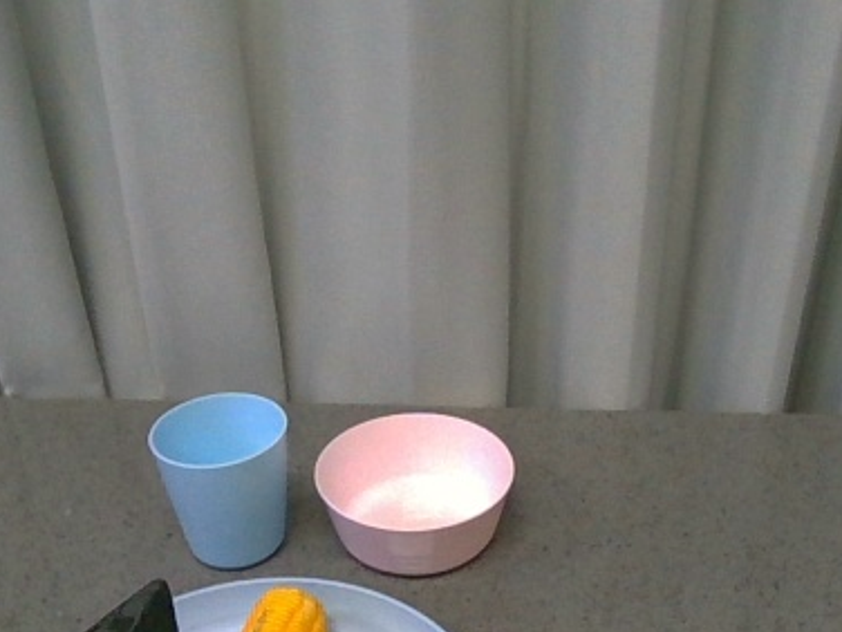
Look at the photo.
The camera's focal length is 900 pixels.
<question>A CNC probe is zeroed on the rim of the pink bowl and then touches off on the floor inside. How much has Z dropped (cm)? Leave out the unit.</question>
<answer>4.4</answer>
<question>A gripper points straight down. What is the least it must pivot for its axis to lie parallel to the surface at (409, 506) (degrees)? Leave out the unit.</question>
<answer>75</answer>
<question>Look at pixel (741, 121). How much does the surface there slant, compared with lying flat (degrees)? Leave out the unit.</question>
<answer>89</answer>
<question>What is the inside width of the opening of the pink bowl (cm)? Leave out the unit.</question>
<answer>11.3</answer>
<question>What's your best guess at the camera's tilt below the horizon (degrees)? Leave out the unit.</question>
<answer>25</answer>
